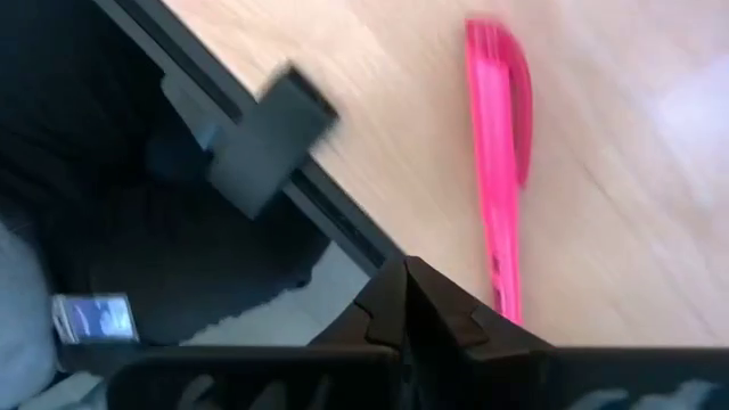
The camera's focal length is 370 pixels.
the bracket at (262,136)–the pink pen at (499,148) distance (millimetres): 75
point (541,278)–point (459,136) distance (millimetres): 60
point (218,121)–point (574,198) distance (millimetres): 119
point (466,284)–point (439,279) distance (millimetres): 55
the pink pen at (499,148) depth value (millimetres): 110
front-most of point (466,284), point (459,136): point (459,136)
